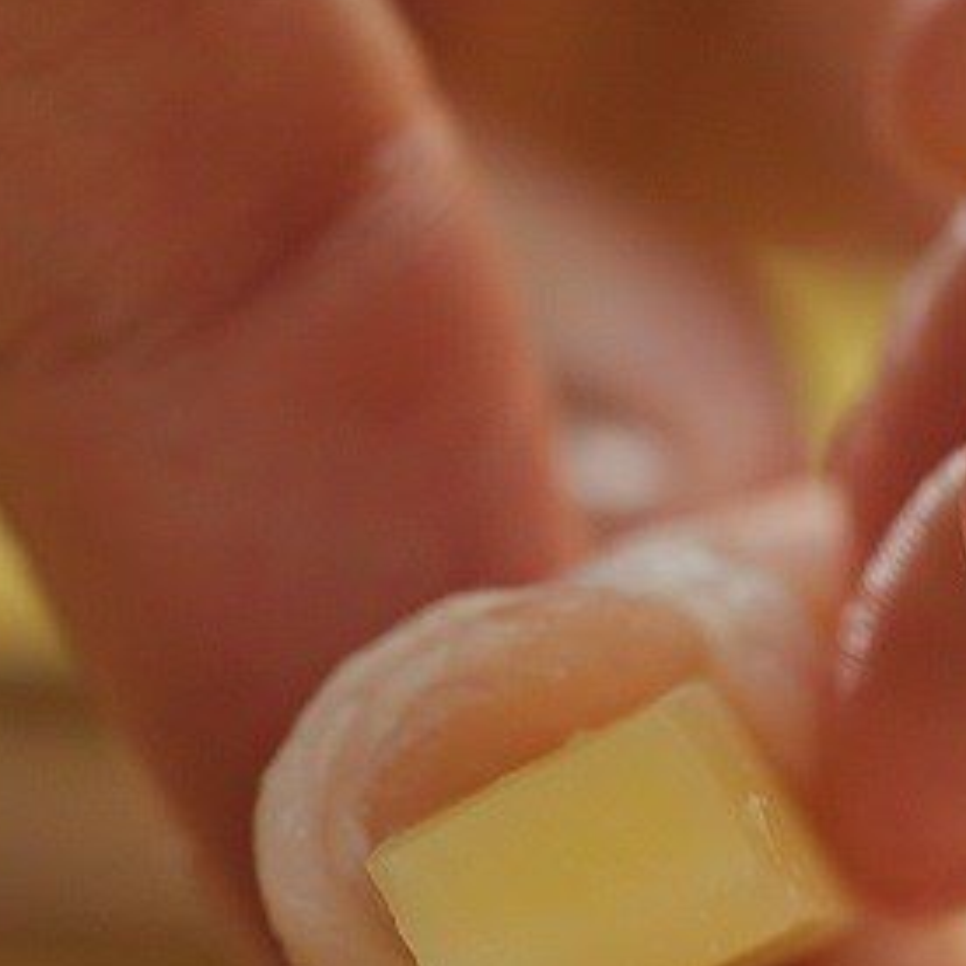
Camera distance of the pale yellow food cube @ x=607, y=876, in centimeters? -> 22.1
